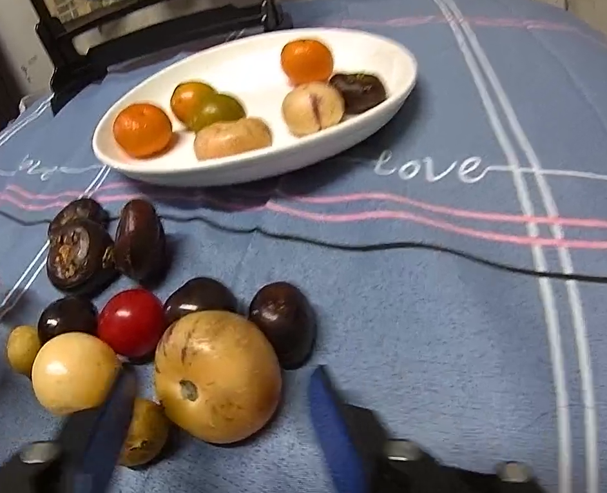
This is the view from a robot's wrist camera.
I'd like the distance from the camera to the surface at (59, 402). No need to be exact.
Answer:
119 mm
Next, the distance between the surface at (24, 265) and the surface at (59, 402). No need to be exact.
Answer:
158 mm
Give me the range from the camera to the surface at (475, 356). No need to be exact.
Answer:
133 mm
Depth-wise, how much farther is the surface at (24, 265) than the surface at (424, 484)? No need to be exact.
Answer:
163 mm
